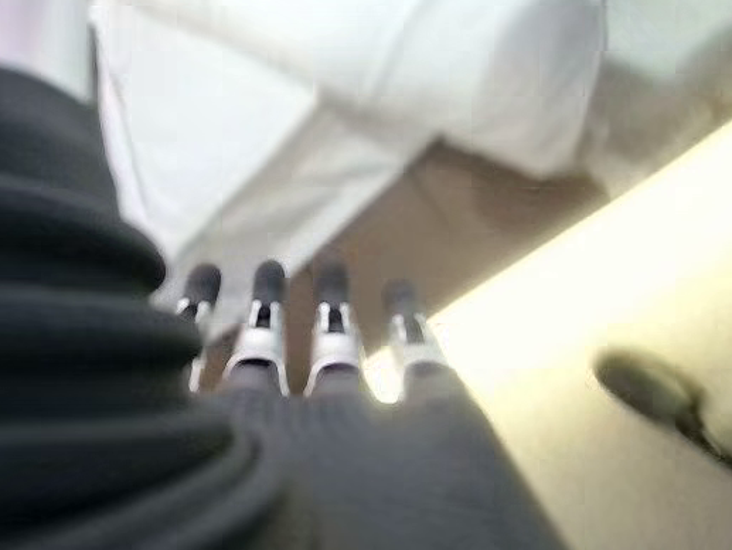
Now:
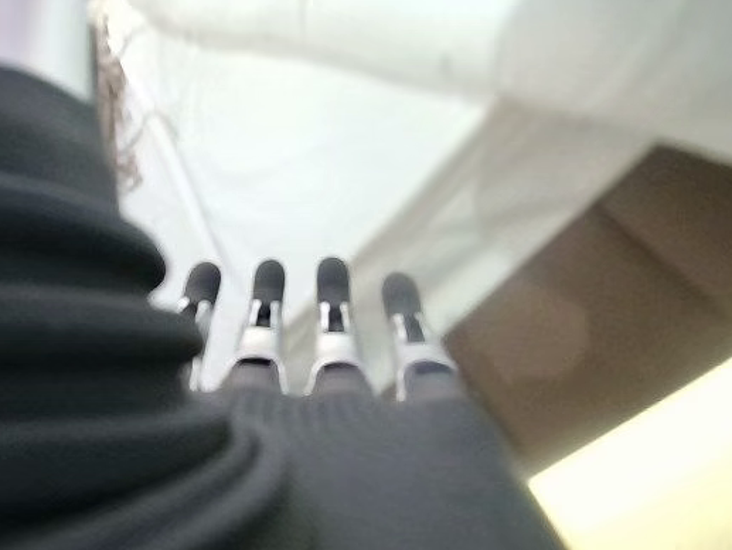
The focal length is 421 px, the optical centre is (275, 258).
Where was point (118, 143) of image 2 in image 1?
hidden
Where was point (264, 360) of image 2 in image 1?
on the gripper
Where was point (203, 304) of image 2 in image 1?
on the gripper
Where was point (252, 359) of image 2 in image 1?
on the gripper
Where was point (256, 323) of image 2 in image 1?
on the gripper
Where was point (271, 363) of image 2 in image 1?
on the gripper
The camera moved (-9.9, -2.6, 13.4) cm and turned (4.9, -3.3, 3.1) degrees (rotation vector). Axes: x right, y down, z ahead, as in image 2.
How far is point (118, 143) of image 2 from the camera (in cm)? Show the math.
Match in image 1: hidden, so can't triangulate
Estimated depth ≈ 97.3 cm
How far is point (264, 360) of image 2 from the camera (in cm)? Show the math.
Match in image 1: it moves with the camera, so can't triangulate
Estimated depth ≈ 14.2 cm
